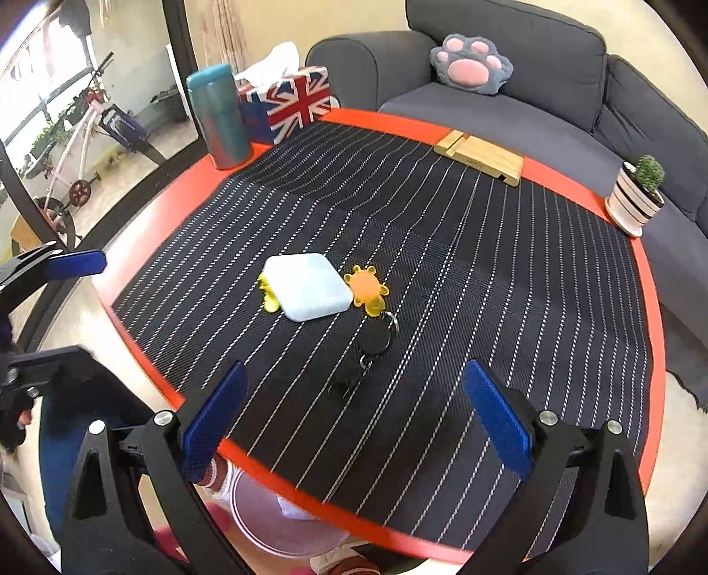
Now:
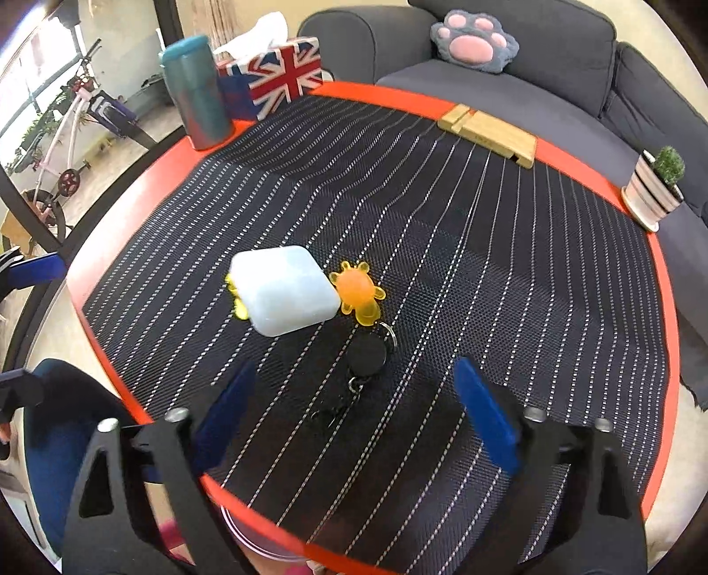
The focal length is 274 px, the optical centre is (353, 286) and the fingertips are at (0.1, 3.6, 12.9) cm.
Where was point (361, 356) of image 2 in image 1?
[370, 339]
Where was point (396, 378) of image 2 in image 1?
[398, 357]
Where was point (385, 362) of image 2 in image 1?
[389, 343]
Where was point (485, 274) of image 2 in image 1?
[471, 275]
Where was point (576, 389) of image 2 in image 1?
[556, 372]
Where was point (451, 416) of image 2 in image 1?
[445, 389]
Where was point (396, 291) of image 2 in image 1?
[398, 289]
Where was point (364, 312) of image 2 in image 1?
[372, 305]
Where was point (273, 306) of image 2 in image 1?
[301, 298]
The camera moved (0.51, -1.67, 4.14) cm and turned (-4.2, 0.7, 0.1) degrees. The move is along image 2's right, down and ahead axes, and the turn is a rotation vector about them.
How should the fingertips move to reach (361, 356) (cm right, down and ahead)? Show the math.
Same point in image 1: (370, 339)
Lens distortion: small
With the camera's turn undone = (370, 339) rotated by (4.2, -0.7, -0.1) degrees = (367, 318)
Parallax in y = 318 − 356 = -38 px
Pixels from centre = 318 − 286 = 32 px
Depth = (focal length × move down − pixels from centre × move ahead) ÷ parallax = (274 × (-1.67) − 32 × 4.14) ÷ (-38) = (-457.58 − 132.48) ÷ (-38) = -590.06 ÷ (-38) = 15.5 cm
Right of the camera = (x − centre x) × depth ÷ focal length = (361 − 353) × 15.5 ÷ 274 = 0.5 cm
Down from the camera = (y − centre y) × depth ÷ focal length = (356 − 286) × 15.5 ÷ 274 = 4.0 cm
From the fingertips = (right, down, depth) − fingertips = (0.5, 4.0, 15.5) − (0.1, 3.6, 12.9) = (0.4, 0.4, 2.6) cm
Would closing now pinch that exact spot? no
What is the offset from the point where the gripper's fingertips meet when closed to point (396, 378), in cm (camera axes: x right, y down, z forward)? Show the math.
Same point in image 1: (398, 357)
Lens distortion: small
With the camera's turn undone = (398, 357) rotated by (4.2, -0.7, -0.1) degrees = (394, 336)
Parallax in y = 336 − 378 = -42 px
Pixels from centre = 336 − 286 = 50 px
Depth = (focal length × move down − pixels from centre × move ahead) ÷ parallax = (274 × (-1.67) − 50 × 4.14) ÷ (-42) = (-457.58 − 207) ÷ (-42) = -664.58 ÷ (-42) = 15.8 cm
Right of the camera ≈ 2.6 cm
Down from the camera ≈ 5.6 cm
From the fingertips = (right, down, depth) − fingertips = (2.6, 5.6, 15.8) − (0.1, 3.6, 12.9) = (2.5, 2.0, 2.9) cm
Would closing now pinch that exact spot? no
